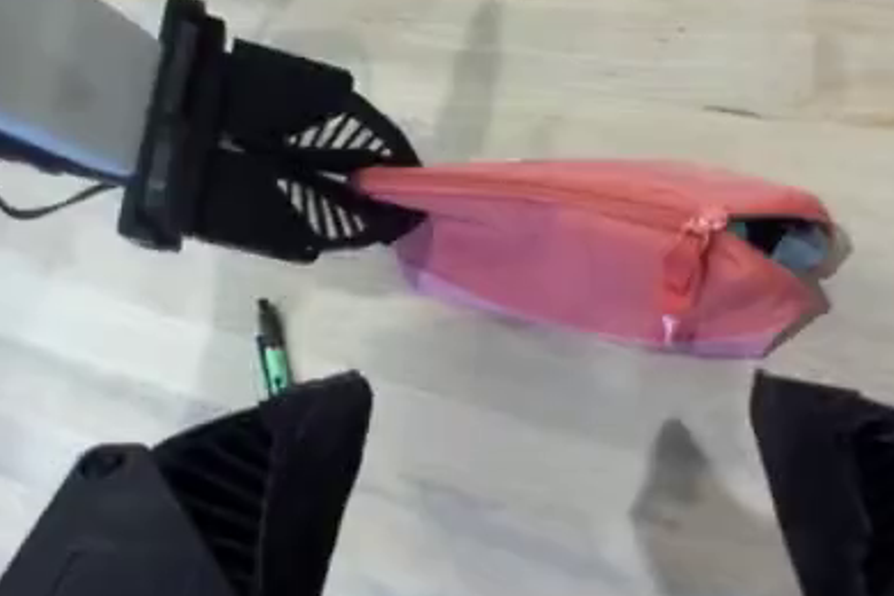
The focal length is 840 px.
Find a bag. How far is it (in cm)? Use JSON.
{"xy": [590, 251], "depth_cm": 36.8}
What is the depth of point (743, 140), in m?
0.426
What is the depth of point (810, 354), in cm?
39.9
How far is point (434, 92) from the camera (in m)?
0.496
